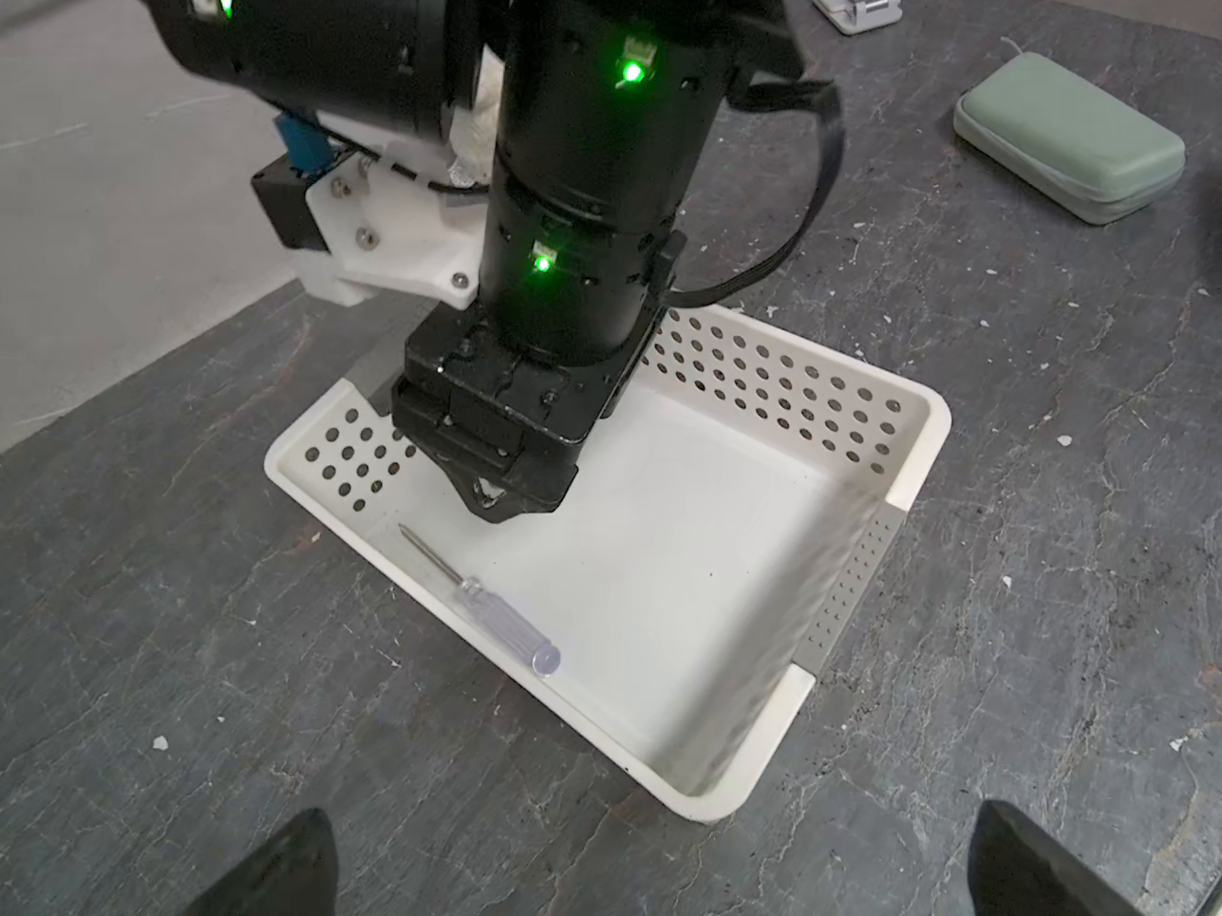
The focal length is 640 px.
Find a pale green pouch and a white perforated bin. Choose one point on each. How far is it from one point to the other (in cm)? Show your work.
Pale green pouch: pixel (1069, 137), depth: about 46.5 cm
White perforated bin: pixel (702, 560), depth: about 36.3 cm
Offset in the image plane: about 39.3 cm
Depth offset = 46.5 - 36.3 = 10.2 cm
Distance = sqrt(offset in the image plane^2 + depth offset^2) = sqrt(39.3^2 + 10.2^2) = 40.6 cm
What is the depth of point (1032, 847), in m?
0.08
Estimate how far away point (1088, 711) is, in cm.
29.7
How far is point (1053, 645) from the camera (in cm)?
31.4
